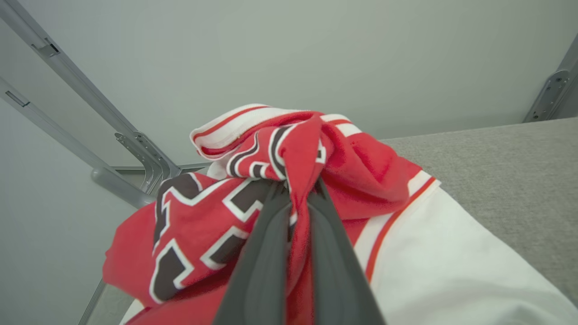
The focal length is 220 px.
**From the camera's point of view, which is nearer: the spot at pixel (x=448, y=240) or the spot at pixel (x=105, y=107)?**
the spot at pixel (x=448, y=240)

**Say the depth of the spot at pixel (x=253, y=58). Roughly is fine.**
approximately 0.43 m

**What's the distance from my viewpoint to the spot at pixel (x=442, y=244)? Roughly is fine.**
approximately 0.13 m

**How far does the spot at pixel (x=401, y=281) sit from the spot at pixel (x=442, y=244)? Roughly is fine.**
approximately 0.04 m

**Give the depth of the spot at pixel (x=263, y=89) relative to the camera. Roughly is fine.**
approximately 0.48 m

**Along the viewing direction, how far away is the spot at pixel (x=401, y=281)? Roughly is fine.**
approximately 0.12 m

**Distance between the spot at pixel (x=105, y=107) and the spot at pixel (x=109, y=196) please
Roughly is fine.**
approximately 0.23 m

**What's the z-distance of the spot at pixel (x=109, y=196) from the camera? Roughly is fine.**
approximately 0.50 m

